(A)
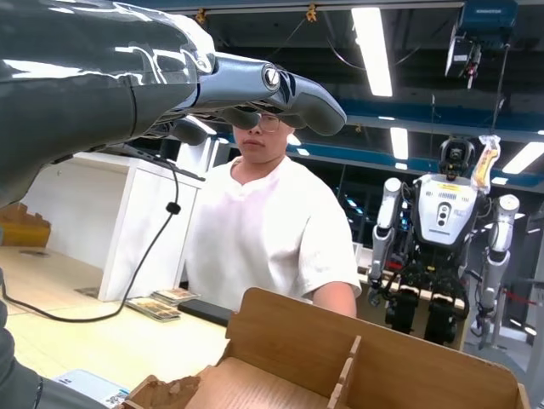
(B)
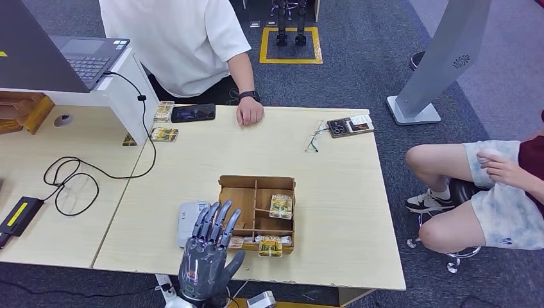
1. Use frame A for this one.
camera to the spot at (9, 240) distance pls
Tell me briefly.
Looks like 82.8 cm.
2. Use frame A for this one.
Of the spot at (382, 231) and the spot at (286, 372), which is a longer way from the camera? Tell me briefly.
Looks like the spot at (382, 231).
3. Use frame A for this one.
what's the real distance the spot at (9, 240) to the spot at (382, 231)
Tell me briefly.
Looks like 180.6 cm.
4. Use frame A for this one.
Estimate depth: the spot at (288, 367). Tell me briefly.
That's 27.5 cm.
